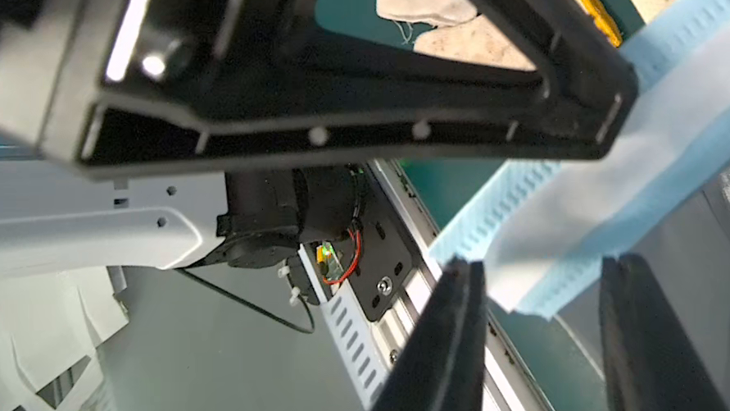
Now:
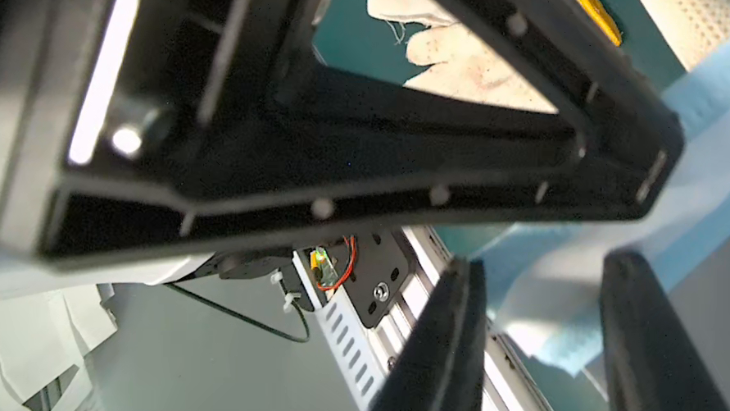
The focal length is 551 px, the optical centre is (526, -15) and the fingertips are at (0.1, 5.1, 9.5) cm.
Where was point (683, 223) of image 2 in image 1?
[646, 172]
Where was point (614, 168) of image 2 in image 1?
[576, 111]
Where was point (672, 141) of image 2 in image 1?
[627, 87]
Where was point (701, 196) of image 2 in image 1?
[661, 147]
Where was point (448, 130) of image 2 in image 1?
[430, 80]
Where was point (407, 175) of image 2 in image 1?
[392, 110]
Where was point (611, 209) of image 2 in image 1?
[574, 148]
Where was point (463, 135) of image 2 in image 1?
[443, 83]
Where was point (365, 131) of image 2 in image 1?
[357, 78]
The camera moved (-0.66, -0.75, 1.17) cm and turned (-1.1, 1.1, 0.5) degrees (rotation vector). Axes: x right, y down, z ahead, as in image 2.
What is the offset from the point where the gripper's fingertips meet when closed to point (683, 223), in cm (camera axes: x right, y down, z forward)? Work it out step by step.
Match in image 1: (646, 172)
Lens distortion: small
Corrected for the turn = (646, 172) rotated by (1.1, -1.1, -0.5) degrees = (636, 159)
Shift in y = 159 - 223 = -64 px
Pixels from centre = 159 - (-15) = 174 px
Depth = (focal length · move down - pixels from centre · move ahead) / shift = (551 · (-0.75) - 174 · 1.17) / (-64) = (-413.25 - 203.58) / (-64) = -616.83 / (-64) = 9.6 cm
Right of the camera ≈ 2.8 cm
Down from the camera ≈ 3.9 cm
From the fingertips = (right, down, depth) - fingertips = (2.8, 3.9, 9.6) - (0.1, 5.1, 9.5) = (2.7, -1.2, 0.1) cm
If I closed now, would that point be between the fingertips? maybe
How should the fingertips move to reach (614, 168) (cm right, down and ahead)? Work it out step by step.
Match in image 1: (576, 111)
Lens distortion: small
Corrected for the turn = (576, 111) rotated by (1.1, -1.1, -0.5) degrees = (566, 99)
Shift in y = 99 - 168 = -69 px
Pixels from centre = 99 - (-15) = 114 px
Depth = (focal length · move down - pixels from centre · move ahead) / shift = (551 · (-0.75) - 114 · 1.17) / (-69) = (-413.25 - 133.38) / (-69) = -546.63 / (-69) = 7.9 cm
Right of the camera ≈ 1.3 cm
Down from the camera ≈ 2.4 cm
From the fingertips = (right, down, depth) - fingertips = (1.3, 2.4, 7.9) - (0.1, 5.1, 9.5) = (1.2, -2.7, -1.6) cm
If I closed now, would that point be between the fingertips? no
